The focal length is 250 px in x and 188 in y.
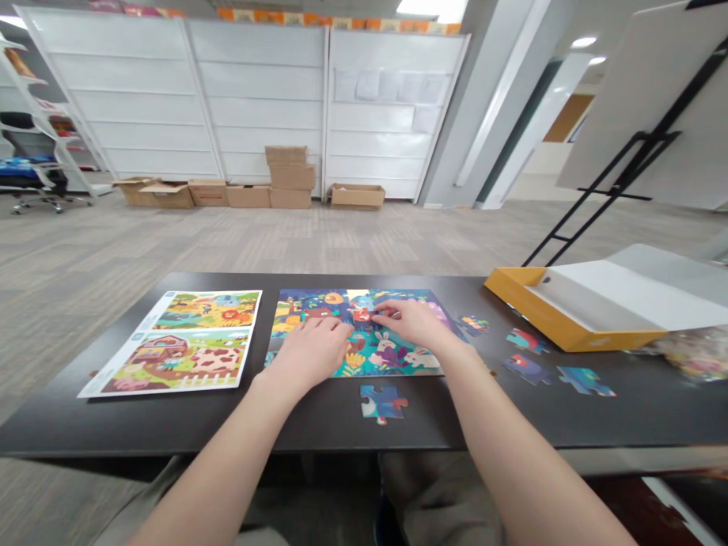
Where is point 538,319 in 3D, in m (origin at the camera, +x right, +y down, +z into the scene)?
(0.295, 0.108, 0.467)

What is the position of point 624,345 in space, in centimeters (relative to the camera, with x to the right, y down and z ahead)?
(39.2, 14.8, 43.3)

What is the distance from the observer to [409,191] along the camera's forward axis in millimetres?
3077

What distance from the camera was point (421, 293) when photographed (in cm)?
52.6

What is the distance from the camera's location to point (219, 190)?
94.84 inches

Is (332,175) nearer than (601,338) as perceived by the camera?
No

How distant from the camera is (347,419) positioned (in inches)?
10.74

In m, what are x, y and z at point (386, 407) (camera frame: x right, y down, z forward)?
(0.025, 0.212, 0.293)

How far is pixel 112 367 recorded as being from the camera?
0.276 m

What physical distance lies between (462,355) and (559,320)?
23.4cm

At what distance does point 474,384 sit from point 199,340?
0.370m

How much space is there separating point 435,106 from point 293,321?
2.992 meters

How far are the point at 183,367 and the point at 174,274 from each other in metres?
1.420

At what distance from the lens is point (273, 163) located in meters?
2.211

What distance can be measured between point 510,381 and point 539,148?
341.9 centimetres

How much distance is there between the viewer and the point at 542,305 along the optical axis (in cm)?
46.0

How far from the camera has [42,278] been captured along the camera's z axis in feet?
3.944

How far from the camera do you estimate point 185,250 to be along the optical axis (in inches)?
63.06

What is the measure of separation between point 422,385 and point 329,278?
4.020ft
